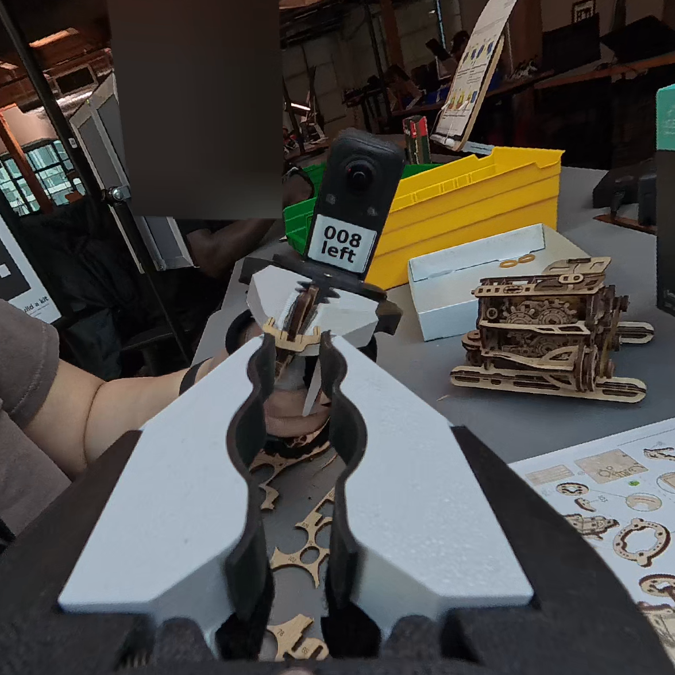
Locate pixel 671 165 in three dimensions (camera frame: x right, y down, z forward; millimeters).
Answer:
(235, -120, 361)

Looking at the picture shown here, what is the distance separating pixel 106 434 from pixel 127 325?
1.088 metres

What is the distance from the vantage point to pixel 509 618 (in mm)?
61

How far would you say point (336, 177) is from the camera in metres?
0.285

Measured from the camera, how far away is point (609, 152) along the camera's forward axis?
3.103 metres

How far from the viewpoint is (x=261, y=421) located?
106 mm

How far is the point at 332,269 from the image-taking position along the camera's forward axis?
12.29 inches

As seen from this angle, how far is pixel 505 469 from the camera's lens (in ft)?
0.281

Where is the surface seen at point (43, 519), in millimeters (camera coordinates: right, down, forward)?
(-48, 30, 70)

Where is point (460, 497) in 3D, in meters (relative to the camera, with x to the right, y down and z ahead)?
(0.021, 0.028, 0.079)

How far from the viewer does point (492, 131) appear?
191.18 inches

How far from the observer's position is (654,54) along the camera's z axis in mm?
2231

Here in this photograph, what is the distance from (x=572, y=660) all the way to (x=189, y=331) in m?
1.272

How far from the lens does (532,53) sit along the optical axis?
487.6cm

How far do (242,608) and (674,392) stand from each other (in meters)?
0.348
